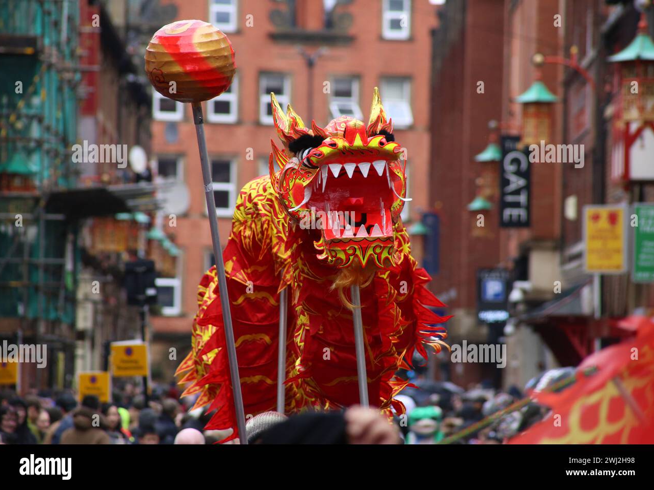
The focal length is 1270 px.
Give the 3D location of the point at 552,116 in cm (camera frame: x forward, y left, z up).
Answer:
(3422, -609, 347)

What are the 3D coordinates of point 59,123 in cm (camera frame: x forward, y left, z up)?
(2599, 547, 249)

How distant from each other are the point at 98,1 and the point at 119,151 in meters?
5.52

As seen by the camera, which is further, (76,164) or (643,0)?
(76,164)

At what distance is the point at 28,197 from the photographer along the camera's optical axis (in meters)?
22.5

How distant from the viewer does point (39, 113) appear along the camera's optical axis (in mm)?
22923

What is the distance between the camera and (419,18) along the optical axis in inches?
1918

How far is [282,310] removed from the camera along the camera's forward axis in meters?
6.80

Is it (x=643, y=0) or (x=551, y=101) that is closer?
(x=643, y=0)

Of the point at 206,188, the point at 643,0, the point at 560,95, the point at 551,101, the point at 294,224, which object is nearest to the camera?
the point at 206,188

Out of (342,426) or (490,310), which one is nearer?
(342,426)

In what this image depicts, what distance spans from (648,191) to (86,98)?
57.3ft

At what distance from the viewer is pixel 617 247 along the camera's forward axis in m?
20.0

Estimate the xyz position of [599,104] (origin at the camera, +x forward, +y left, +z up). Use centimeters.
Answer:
(2569, -553, 285)

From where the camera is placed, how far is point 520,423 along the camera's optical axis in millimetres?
9336

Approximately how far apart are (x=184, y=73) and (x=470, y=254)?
143 ft

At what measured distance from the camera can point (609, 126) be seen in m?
24.4

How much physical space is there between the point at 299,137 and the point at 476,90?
1636 inches

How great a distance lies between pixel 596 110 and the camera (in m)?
26.0

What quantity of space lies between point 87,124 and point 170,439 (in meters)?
24.9

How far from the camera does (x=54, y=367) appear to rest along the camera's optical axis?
941 inches

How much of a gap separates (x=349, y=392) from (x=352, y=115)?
1548 inches

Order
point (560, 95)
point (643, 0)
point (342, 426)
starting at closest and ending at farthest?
point (342, 426)
point (643, 0)
point (560, 95)
